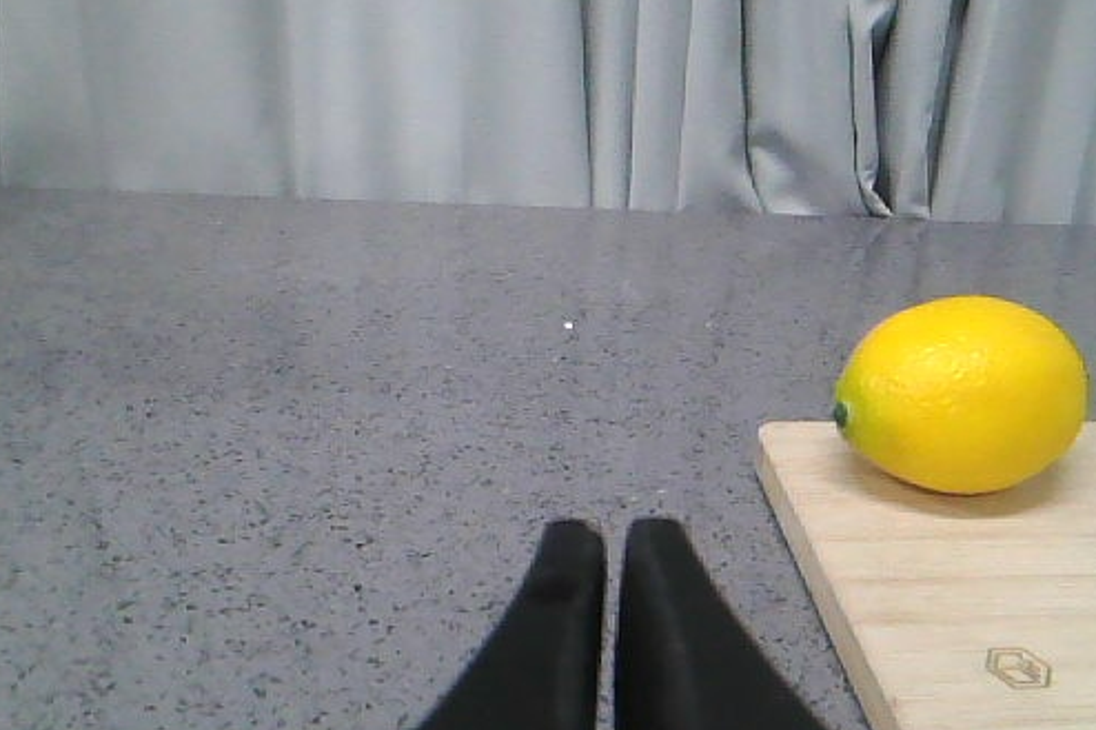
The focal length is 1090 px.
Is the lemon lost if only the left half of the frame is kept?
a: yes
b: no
a
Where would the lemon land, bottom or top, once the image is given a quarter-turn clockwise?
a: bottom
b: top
a
